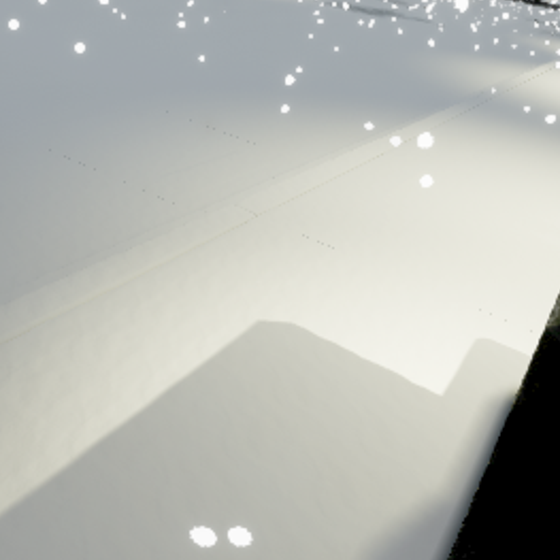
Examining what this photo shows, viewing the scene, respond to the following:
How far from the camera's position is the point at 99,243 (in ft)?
21.8

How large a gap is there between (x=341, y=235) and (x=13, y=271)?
133 inches

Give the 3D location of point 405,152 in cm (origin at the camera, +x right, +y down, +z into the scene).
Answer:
(197, -207, 1085)

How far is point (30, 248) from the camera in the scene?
629cm

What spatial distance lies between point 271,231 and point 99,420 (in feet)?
11.2

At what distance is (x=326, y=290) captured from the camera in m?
6.22

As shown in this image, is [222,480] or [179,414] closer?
[222,480]

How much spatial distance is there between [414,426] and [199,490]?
64.3 inches

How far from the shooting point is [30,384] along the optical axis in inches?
168

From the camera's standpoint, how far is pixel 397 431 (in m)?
4.71

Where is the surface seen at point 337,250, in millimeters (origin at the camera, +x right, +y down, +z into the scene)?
(569, -330, 7042)

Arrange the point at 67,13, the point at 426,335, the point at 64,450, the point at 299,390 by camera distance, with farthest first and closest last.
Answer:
1. the point at 67,13
2. the point at 426,335
3. the point at 299,390
4. the point at 64,450

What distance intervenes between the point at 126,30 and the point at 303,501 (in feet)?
51.2

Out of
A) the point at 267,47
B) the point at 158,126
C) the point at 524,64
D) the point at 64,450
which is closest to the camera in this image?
the point at 64,450

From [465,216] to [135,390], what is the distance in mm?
5608

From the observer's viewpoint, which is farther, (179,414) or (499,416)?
(499,416)

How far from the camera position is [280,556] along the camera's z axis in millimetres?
3620

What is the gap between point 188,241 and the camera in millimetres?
6408

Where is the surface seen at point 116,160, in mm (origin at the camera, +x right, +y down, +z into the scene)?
(-2167, -1580, 8703)

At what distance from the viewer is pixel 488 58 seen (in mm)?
25881

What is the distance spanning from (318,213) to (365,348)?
264cm

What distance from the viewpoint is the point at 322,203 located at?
8137mm

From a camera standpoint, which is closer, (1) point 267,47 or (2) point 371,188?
(2) point 371,188
